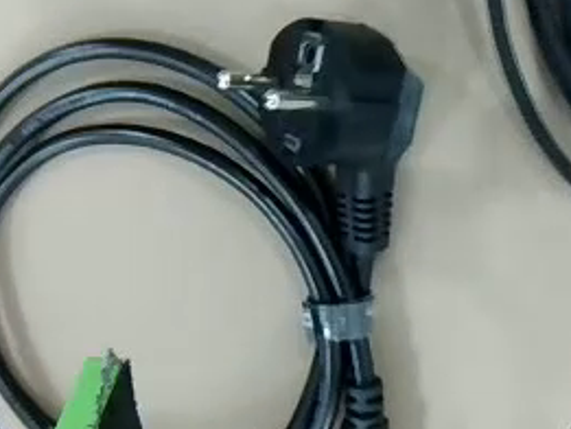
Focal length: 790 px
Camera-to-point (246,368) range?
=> 25.5 centimeters
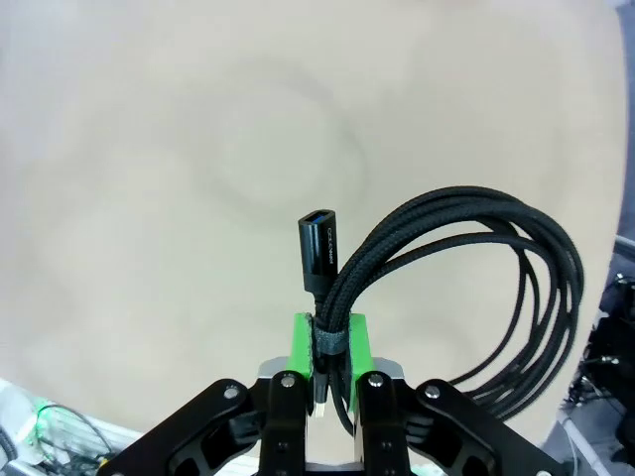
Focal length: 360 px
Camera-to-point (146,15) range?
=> 26.6 centimeters
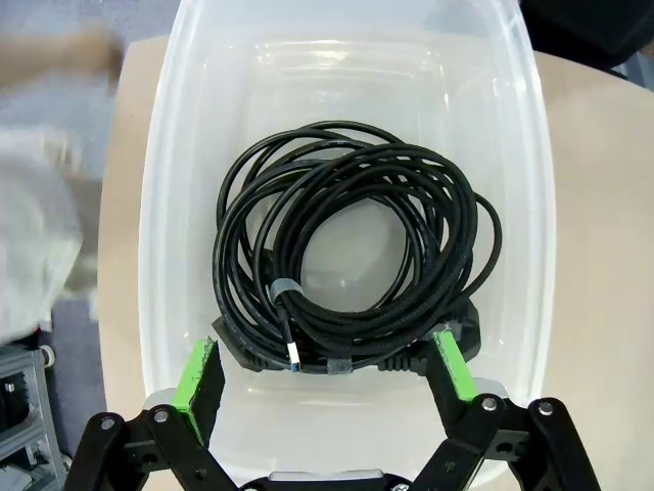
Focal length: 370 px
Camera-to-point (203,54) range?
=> 20.3 centimeters
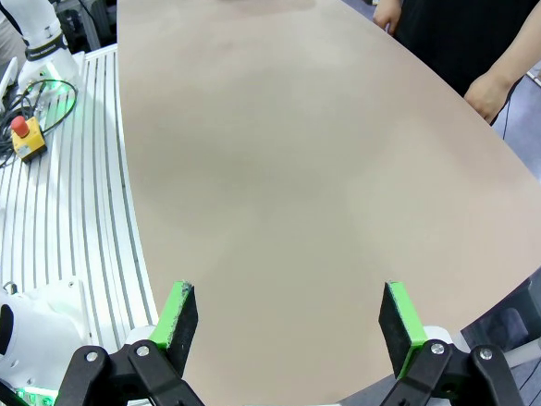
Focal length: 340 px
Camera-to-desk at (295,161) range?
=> 44.8 centimeters
